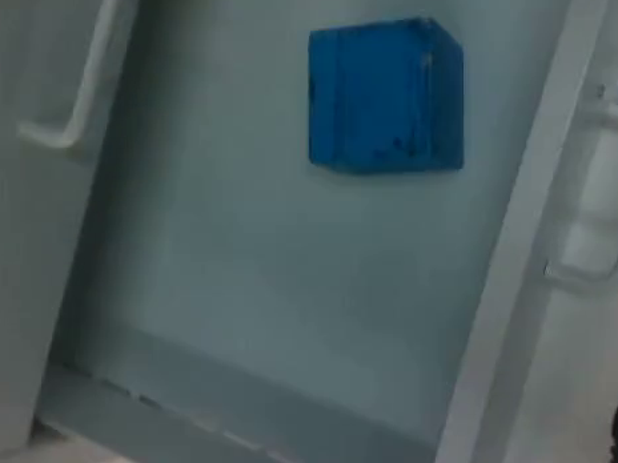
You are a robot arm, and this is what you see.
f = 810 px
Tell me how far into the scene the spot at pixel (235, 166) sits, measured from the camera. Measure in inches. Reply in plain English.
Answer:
Estimated at 15.7 in.
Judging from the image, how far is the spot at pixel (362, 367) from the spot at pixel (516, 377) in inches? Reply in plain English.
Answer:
I'd say 2.7 in.
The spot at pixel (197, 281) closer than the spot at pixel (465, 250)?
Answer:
no
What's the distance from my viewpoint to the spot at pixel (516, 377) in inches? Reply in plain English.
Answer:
That's 12.7 in.
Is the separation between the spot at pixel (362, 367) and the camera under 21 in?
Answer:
yes
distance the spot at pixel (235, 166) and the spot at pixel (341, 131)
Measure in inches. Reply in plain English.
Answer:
Roughly 3.8 in in a straight line.
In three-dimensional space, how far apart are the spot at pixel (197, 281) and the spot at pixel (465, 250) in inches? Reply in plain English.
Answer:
The distance is about 5.5 in.
